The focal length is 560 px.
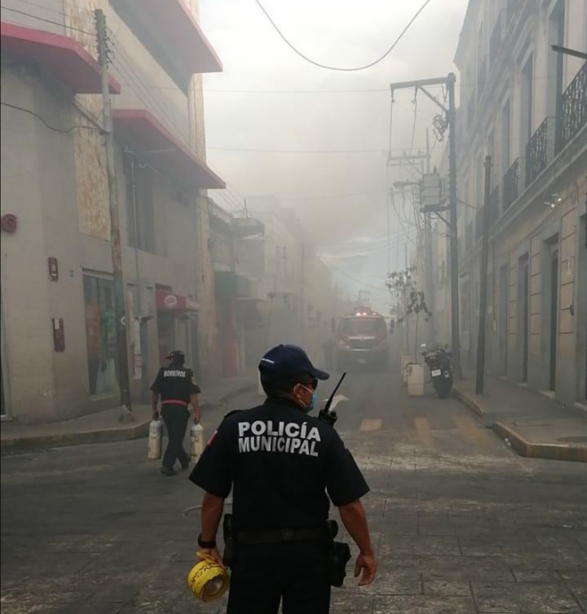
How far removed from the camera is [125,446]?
617 cm

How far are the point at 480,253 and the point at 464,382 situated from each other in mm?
6903

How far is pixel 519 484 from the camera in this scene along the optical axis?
19.6 ft

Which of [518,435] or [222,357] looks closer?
[222,357]

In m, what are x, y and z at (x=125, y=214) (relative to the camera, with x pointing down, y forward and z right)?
(-0.59, 3.61, -1.08)

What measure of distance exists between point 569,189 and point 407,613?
32.1 feet

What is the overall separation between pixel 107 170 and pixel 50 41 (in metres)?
1.46

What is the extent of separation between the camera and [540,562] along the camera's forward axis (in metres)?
3.88

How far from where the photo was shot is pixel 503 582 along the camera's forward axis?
356cm

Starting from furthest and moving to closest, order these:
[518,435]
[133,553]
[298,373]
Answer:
1. [518,435]
2. [133,553]
3. [298,373]

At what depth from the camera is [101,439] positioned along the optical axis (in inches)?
133

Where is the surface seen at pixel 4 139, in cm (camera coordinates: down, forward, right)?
(-38, 126, -65)

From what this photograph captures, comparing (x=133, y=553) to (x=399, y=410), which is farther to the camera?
(x=399, y=410)

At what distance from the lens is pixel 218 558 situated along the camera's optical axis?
7.40ft

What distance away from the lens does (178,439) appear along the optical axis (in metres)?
6.52

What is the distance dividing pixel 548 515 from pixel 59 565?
3.95 metres

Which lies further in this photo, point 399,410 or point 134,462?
point 399,410

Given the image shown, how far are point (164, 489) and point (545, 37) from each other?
12.3 meters

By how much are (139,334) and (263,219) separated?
1185mm

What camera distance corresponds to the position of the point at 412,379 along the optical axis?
13898 millimetres

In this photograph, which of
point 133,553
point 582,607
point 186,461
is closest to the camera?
point 582,607

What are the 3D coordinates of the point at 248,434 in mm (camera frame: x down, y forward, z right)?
(472, 2086, -168)

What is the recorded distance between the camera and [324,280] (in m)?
4.52
